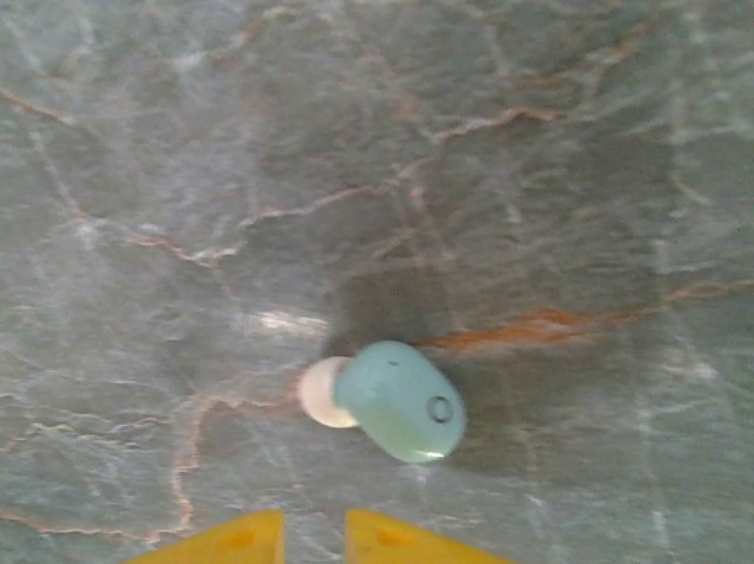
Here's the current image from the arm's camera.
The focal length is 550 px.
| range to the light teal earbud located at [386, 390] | 8.4 centimetres |
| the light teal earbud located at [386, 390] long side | 2.7 centimetres |
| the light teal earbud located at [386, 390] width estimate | 1.5 centimetres |
